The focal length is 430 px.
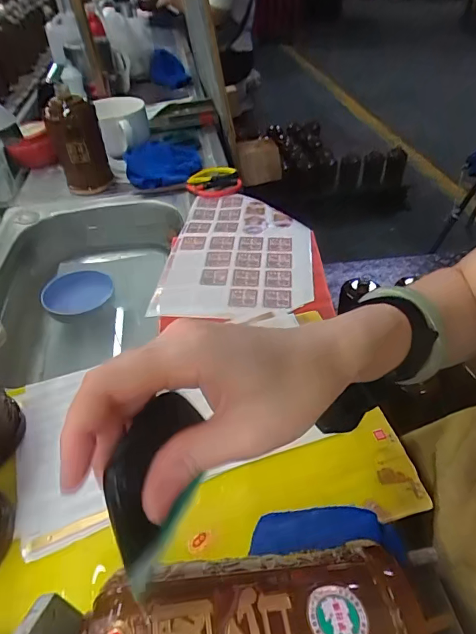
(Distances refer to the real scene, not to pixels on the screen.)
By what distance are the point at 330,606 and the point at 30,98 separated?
1475 mm

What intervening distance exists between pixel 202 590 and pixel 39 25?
1.977 meters

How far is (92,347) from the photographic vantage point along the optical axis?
69.7cm

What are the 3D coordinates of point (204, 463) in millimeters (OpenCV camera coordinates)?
(-15, 68, 197)

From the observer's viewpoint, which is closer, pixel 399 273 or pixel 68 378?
pixel 68 378

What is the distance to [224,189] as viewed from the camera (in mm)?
799

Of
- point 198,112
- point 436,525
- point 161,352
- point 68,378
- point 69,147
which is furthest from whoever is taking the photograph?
point 198,112

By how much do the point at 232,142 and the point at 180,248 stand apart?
0.528 metres

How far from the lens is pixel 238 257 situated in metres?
0.621

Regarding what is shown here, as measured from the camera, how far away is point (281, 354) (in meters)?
0.207

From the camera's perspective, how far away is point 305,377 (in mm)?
209

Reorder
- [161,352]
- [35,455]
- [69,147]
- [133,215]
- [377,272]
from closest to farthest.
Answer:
[161,352], [35,455], [69,147], [133,215], [377,272]

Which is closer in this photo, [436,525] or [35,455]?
[436,525]

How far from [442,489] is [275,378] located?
24.9cm

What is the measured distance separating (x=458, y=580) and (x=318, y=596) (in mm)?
163

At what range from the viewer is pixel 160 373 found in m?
0.184

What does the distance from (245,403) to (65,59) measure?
52.19 inches

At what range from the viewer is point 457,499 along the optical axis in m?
0.337

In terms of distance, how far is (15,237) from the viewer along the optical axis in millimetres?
767

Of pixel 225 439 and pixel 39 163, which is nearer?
pixel 225 439

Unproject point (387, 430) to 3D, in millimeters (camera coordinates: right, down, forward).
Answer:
(138, 105, 394)

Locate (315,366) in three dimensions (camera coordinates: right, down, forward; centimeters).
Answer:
(3.9, 2.5, 21.3)

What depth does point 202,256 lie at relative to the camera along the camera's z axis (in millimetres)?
632
